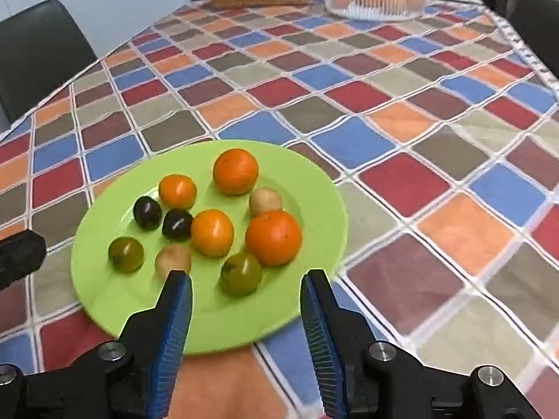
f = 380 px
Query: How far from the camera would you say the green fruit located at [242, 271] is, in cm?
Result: Depth: 24.0 cm.
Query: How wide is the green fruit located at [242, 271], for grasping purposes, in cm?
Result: I'd say 2.7 cm.
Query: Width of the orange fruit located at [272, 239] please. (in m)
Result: Around 0.037 m, I'd say.
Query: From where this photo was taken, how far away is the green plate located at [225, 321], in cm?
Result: Roughly 22.5 cm from the viewpoint.
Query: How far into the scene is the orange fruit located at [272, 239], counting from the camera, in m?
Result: About 0.250 m.
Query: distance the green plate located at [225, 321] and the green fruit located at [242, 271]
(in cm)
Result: Just about 3.5 cm.
